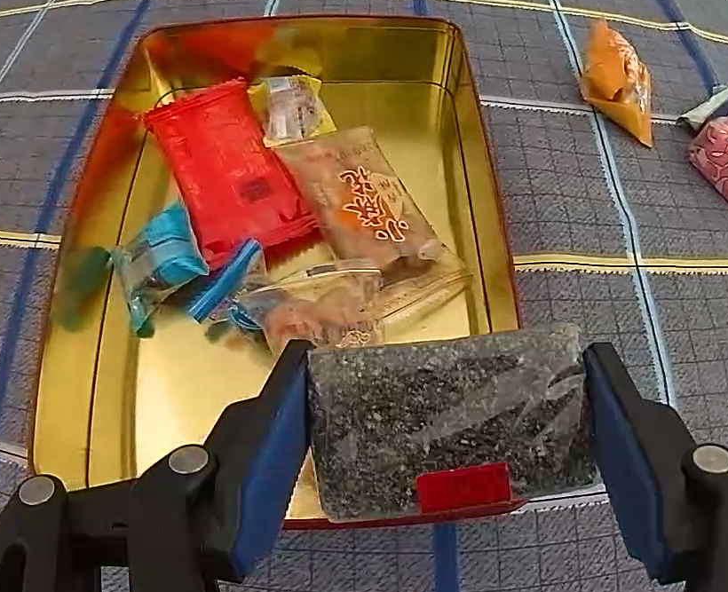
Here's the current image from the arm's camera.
distance from camera to the surface at (485, 180) (millimetres): 223
range to the surface at (17, 122) (millimetres): 296
depth of the surface at (319, 574) (millimetres): 193
camera-nearest of the surface at (545, 537) and the surface at (382, 36): surface at (545, 537)
depth of the surface at (449, 161) (millimetres): 275
measured depth of the surface at (370, 63) (millimetres): 287
line length the surface at (545, 537) to the surface at (319, 574) (millimetres): 90
